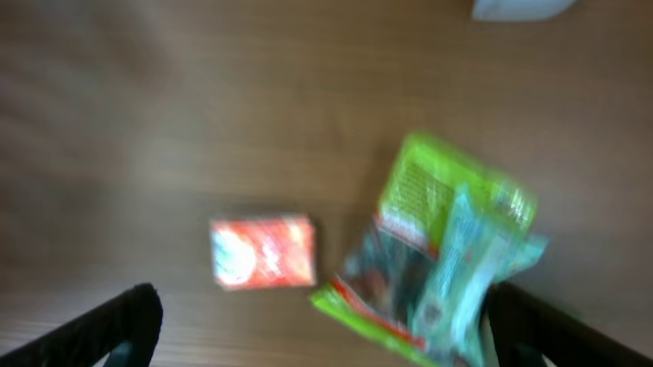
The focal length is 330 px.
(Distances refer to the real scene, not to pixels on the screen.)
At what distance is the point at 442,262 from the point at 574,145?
18.6 centimetres

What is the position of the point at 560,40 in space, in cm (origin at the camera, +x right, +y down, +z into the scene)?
(22.1, -13.7, 31.2)

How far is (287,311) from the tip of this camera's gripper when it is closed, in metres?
0.214

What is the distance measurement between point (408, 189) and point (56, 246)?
297mm

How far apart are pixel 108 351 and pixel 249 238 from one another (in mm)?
190

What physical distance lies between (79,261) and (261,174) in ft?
0.551

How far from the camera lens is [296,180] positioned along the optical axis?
0.952ft

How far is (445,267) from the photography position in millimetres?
257

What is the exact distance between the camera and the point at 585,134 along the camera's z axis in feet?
1.035

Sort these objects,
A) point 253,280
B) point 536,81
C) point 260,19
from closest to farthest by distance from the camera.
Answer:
point 253,280 < point 260,19 < point 536,81

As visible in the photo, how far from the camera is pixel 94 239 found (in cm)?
27.5

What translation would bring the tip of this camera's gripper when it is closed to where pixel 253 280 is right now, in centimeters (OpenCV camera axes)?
(-5.8, 4.3, 16.9)

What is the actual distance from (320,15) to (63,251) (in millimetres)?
296

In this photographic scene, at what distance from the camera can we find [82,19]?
271 millimetres

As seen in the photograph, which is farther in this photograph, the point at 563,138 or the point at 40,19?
the point at 563,138

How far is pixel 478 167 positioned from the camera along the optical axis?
0.305 m

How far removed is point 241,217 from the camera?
0.938 ft

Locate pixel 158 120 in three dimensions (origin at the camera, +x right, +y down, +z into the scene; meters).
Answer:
(-0.143, -0.054, 0.278)

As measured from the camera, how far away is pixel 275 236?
0.866ft

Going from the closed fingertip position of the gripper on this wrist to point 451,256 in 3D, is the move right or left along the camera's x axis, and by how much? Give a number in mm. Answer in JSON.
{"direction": "right", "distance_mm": 98}

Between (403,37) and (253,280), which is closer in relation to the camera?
(253,280)

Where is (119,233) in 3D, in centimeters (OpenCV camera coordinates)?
(-17.5, 4.2, 27.7)

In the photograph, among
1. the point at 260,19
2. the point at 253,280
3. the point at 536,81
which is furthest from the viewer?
the point at 536,81

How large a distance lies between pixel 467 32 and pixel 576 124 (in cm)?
13.9

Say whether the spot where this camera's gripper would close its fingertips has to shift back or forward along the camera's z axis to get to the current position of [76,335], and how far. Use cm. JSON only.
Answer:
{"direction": "back", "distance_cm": 3.0}

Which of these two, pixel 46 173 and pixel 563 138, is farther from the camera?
pixel 563 138

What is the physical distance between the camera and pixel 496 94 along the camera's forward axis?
0.306 metres
